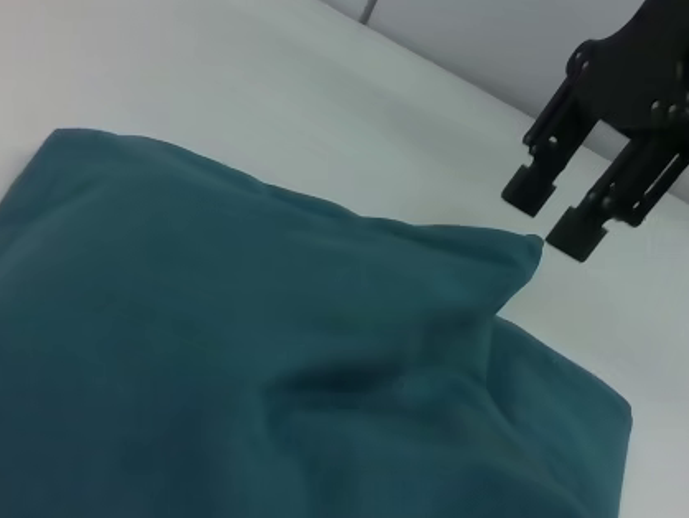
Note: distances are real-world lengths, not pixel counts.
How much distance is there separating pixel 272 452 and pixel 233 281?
89 millimetres

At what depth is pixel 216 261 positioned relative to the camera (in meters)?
0.40

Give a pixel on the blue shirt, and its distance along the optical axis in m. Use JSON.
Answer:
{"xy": [215, 395], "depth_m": 0.340}

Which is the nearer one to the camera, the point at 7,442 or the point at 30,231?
the point at 7,442

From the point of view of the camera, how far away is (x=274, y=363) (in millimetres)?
366

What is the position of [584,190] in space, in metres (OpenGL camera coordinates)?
(0.162, 0.046, -0.684)

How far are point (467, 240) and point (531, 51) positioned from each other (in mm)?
294

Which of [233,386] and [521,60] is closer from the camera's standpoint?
[233,386]

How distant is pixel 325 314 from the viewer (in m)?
0.40

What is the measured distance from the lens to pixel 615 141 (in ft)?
2.50

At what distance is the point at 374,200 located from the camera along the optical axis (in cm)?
54.1

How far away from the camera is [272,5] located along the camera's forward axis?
2.433 ft

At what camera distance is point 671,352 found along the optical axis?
53.7 centimetres

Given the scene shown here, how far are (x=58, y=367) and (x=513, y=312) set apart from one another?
0.25 meters

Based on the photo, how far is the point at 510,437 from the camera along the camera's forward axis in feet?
1.28

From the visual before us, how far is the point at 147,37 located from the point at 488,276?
259 mm

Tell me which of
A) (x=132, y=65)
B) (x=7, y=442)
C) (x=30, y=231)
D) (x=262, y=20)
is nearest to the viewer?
(x=7, y=442)

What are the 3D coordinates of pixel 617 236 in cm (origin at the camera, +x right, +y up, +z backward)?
(17.1, 1.4, -63.8)
